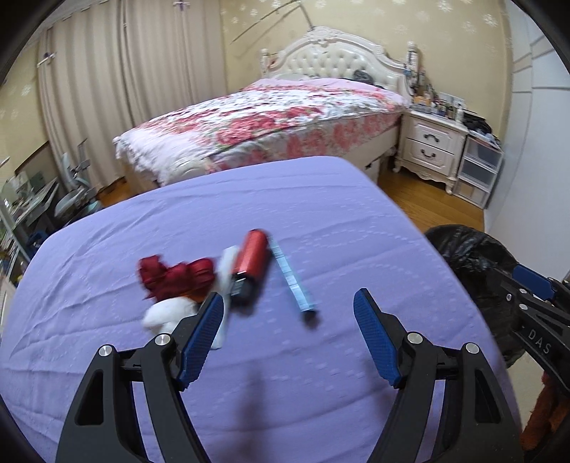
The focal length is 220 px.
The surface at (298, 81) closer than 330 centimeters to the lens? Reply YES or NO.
YES
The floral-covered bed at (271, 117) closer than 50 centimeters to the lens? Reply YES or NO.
NO
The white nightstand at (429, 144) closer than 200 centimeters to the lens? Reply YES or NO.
YES
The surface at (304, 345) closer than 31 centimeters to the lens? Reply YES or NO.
YES
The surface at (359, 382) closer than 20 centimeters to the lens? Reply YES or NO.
YES
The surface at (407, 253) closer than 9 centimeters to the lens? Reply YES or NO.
NO
